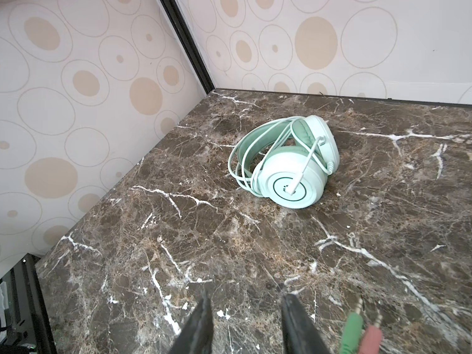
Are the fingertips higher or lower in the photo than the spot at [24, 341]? higher
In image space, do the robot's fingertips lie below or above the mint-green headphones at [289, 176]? below
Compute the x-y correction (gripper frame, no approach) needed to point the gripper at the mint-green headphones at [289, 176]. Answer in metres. right 0.063 metres and down 0.040 metres
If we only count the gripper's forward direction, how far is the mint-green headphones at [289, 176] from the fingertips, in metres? 0.215 metres
